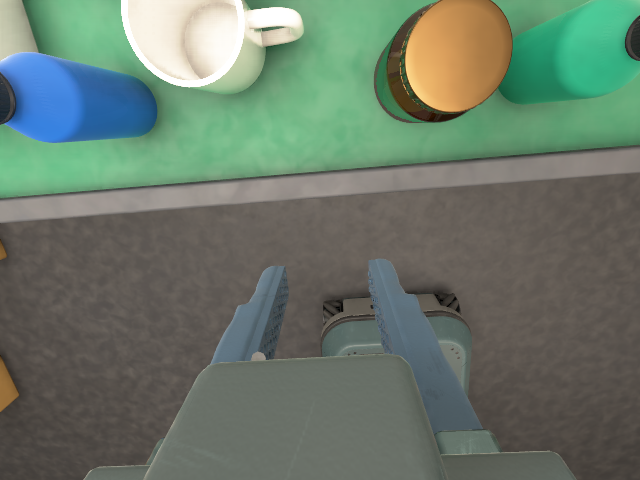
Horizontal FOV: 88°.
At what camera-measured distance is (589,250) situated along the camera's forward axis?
1.137 m

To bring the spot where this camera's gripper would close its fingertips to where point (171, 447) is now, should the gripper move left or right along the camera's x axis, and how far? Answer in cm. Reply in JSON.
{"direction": "left", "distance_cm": 2.0}

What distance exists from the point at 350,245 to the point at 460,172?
84.9 centimetres

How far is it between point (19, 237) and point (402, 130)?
1.446 m

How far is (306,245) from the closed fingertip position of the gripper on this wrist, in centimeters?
99.5

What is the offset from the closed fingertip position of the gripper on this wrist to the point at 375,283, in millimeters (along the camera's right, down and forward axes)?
(19, -1, -29)

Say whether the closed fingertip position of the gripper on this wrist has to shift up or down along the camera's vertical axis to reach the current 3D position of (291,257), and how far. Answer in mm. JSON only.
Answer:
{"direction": "down", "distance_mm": 43}

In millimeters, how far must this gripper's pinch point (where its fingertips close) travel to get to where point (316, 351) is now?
1217

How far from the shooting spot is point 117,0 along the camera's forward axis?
28.9 cm

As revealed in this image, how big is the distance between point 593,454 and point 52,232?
2.371 metres

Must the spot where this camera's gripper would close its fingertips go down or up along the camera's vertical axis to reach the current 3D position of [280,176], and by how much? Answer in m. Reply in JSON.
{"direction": "up", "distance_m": 0.081}

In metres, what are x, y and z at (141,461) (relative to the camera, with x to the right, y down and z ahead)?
(-0.833, 1.034, 1.543)

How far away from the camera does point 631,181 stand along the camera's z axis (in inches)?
41.60

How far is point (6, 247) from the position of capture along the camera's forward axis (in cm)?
119.7

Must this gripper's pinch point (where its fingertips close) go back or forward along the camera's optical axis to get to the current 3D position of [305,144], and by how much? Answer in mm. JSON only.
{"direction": "forward", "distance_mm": 157}

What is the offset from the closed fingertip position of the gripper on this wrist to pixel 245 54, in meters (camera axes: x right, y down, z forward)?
(-0.057, -0.150, 0.067)

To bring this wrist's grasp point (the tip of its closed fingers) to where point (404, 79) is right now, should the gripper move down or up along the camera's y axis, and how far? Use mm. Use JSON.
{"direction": "up", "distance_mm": 122}

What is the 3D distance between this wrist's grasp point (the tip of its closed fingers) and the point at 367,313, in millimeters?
933

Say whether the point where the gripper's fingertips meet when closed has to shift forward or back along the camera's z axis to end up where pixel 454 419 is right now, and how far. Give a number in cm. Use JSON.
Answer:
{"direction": "back", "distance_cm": 9.5}

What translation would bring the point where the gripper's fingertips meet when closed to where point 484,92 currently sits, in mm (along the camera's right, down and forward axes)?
(98, -111, 38)
